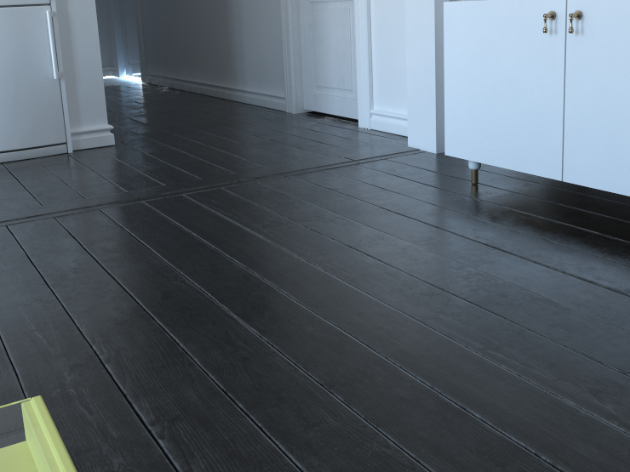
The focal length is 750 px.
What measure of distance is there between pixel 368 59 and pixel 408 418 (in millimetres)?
3172

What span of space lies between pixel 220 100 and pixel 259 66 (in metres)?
0.65

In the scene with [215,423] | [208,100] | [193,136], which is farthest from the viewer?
[208,100]

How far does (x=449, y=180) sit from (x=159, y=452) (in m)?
2.06

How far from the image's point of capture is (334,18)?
4.64 m

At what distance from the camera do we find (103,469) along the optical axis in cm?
130

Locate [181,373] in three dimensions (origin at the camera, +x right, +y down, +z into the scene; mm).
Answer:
(-283, 290, 1616)

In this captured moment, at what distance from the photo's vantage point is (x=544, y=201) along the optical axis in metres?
2.77

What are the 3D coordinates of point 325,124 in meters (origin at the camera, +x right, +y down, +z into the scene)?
(0.07, -0.70, 4.67)

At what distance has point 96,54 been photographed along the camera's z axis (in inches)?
163

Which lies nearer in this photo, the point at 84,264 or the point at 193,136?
the point at 84,264

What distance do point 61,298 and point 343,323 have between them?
796 millimetres

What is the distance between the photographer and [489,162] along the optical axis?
2838mm

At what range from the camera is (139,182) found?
11.0ft

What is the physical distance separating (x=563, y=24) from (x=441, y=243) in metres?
0.82

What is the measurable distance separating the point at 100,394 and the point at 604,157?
169 cm

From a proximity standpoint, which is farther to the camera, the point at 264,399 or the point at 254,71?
the point at 254,71

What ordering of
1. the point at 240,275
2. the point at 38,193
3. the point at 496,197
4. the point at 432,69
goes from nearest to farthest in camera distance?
the point at 240,275, the point at 496,197, the point at 38,193, the point at 432,69

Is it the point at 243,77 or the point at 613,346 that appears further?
the point at 243,77

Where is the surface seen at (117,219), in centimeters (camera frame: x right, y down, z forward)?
(-73, -6, 278)

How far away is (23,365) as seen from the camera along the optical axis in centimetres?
168

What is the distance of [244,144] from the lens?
4138 mm

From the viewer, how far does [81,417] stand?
1466 millimetres
